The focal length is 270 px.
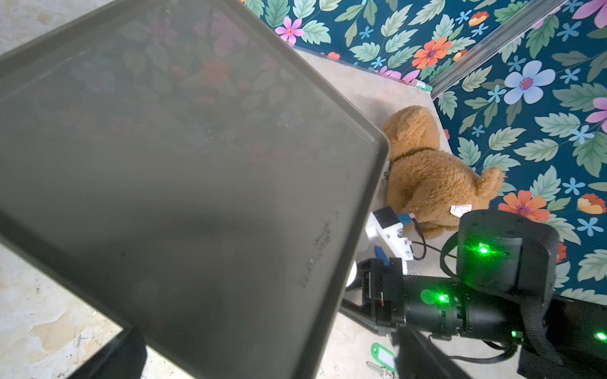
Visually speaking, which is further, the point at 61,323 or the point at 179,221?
the point at 61,323

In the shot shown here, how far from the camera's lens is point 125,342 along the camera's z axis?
7.5 cm

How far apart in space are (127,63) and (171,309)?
12.8 centimetres

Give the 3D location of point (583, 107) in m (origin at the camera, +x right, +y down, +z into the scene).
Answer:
(0.542, -0.150, 0.589)

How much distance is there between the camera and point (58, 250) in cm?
9.9

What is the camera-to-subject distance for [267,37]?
0.202 m

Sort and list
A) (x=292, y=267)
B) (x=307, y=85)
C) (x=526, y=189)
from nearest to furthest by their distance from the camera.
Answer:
(x=292, y=267)
(x=307, y=85)
(x=526, y=189)

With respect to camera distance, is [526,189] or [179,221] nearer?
[179,221]

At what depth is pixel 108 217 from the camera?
112mm

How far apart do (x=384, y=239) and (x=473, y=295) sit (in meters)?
0.108

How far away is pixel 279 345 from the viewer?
131 millimetres

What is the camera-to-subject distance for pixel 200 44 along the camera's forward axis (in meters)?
0.172

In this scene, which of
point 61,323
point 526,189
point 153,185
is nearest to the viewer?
point 153,185

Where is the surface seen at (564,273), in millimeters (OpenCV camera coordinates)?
(523, 159, 602)

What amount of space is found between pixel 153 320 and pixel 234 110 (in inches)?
4.69

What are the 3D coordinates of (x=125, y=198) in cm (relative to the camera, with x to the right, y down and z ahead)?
(-8.6, 0.4, 11.9)

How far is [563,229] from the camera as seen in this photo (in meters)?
0.605

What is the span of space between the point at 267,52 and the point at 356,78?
0.487 meters

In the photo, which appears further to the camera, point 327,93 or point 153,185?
point 327,93

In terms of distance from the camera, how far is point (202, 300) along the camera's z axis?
12.1 cm

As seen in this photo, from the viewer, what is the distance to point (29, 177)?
101 mm

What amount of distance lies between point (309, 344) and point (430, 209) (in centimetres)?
36.4

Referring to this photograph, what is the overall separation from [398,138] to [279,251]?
0.416 metres
